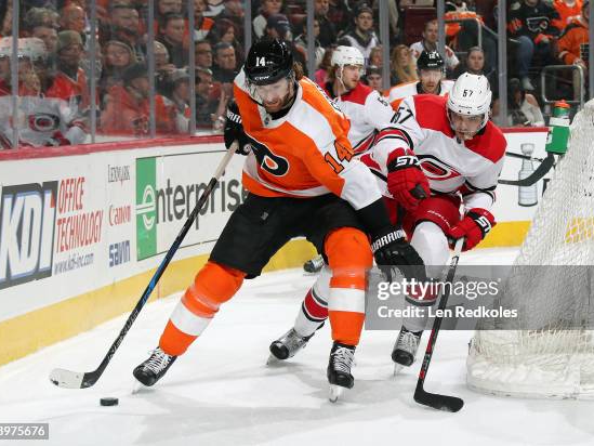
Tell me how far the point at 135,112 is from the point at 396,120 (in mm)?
4016

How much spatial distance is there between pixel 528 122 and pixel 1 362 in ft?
30.6

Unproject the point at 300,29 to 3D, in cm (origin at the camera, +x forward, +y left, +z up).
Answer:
(1577, -2, 135)

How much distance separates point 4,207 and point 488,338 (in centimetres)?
200

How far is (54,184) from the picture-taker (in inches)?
370

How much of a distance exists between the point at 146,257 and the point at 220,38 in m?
3.13

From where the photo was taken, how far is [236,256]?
741cm

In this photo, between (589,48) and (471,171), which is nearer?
(471,171)

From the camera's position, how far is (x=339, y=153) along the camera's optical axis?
7273 millimetres

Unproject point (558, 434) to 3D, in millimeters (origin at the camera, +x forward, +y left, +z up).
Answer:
(6525, -757, -611)

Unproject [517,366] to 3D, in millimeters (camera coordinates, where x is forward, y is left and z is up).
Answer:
(7431, -727, -472)

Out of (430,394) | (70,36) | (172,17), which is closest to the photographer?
(430,394)

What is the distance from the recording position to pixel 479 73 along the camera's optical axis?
57.1 feet

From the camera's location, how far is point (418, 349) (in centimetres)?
871

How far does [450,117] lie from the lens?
8.45 m

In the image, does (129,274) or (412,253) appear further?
(129,274)

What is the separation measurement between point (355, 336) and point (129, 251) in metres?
4.03

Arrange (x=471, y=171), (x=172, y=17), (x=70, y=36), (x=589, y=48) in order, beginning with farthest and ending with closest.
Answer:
(x=589, y=48), (x=172, y=17), (x=70, y=36), (x=471, y=171)

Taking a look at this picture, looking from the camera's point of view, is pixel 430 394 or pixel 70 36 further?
pixel 70 36

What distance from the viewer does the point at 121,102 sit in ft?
39.8

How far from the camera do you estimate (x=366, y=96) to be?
12303mm

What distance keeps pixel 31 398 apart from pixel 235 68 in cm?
735

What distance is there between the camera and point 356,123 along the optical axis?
12.3 meters
